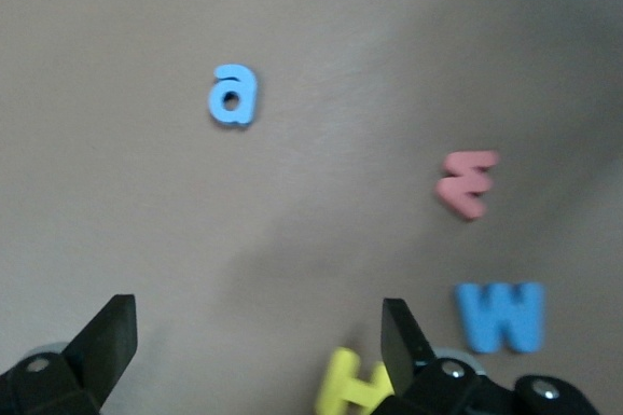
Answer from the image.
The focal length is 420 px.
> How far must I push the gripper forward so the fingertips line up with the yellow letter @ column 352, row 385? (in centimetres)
2.2
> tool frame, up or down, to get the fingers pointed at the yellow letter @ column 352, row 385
down
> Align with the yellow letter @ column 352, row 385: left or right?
right
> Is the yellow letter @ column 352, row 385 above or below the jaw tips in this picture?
below
